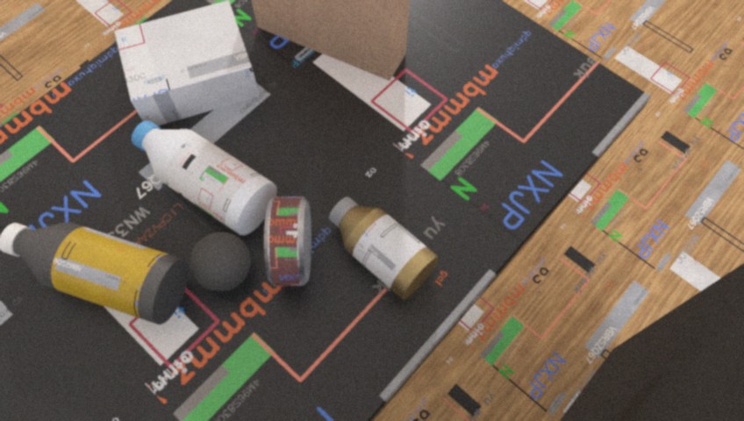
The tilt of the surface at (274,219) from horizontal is 5°.
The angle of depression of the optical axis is 65°.
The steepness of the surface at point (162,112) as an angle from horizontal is 90°.
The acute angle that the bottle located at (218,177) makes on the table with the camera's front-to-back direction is 55°.
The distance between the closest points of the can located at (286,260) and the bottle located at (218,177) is 1.5 cm.
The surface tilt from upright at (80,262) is 76°.
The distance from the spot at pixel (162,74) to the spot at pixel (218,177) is 14.6 cm.
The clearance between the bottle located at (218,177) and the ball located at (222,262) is 0.5 cm.
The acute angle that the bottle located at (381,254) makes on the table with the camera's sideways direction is 43°.
